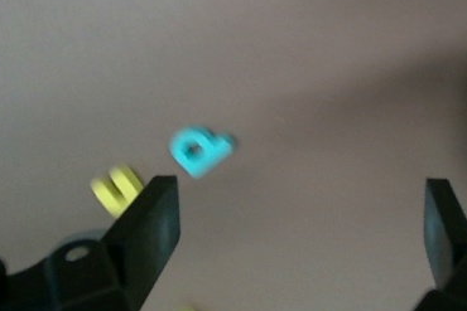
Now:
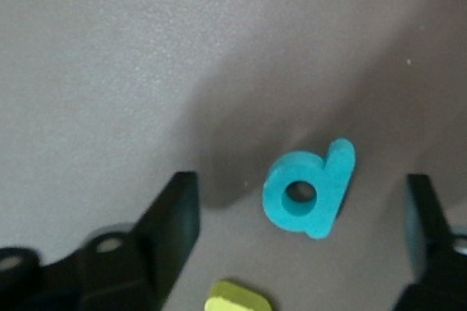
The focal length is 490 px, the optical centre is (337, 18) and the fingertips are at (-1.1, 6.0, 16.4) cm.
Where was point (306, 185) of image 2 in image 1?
[198, 147]
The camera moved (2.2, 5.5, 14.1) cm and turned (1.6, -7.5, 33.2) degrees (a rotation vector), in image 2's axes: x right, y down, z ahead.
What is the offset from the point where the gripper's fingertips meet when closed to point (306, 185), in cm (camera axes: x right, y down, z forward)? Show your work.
Same point in image 1: (198, 147)
Lens distortion: small
Without the rotation = (198, 147) rotated by (-1.6, 7.5, -33.2) degrees = (356, 196)
Disparity in x = 356 - 306 = 50 px
Pixels from centre = 356 - 337 = 19 px
Depth = (focal length * move right - pixels from centre * move ahead) / disparity = (490 * 2.2 - 19 * 14.1) / 50 = (1078 - 267.9) / 50 = 810.1 / 50 = 16.2 cm
Right of the camera = (x - centre x) * depth / focal length = (306 - 337) * 16.2 / 490 = -1.0 cm
Down from the camera = (y - centre y) * depth / focal length = (185 - 18) * 16.2 / 490 = 5.5 cm
Offset = (right, down, depth) - fingertips = (-1.0, 5.5, 16.2) - (-1.1, 6.0, 16.4) = (0.1, -0.5, -0.2) cm
Between the fingers? yes
